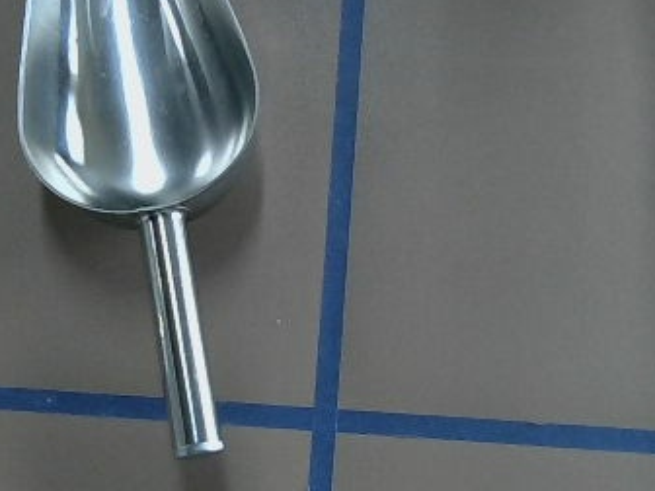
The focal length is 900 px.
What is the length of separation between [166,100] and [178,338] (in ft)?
0.36

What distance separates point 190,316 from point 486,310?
0.13 m

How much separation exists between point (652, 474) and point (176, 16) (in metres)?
0.28

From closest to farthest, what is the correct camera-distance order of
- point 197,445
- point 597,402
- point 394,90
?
point 197,445 < point 597,402 < point 394,90

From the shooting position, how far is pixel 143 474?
37.5 centimetres

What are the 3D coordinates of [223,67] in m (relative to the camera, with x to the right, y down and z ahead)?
(-0.043, -0.073, 0.378)

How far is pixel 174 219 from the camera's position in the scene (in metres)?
0.35

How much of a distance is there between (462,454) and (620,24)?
0.664 ft

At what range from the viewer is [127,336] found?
0.39 m

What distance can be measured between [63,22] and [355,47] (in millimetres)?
127

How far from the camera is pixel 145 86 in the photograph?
38.5cm

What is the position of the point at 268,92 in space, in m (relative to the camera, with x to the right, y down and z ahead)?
(-0.027, -0.068, 0.406)

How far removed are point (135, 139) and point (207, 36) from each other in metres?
0.05

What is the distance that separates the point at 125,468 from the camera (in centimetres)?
37.5

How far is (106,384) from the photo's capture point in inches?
15.02

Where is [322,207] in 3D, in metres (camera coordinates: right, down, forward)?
(-0.002, -0.016, 0.396)

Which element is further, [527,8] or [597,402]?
[527,8]

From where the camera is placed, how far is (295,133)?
40.2cm

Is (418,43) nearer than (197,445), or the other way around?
(197,445)

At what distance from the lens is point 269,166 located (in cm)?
40.0

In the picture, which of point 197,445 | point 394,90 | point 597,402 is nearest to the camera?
point 197,445

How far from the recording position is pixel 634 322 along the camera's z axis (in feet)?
1.27

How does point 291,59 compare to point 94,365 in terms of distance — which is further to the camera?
point 291,59
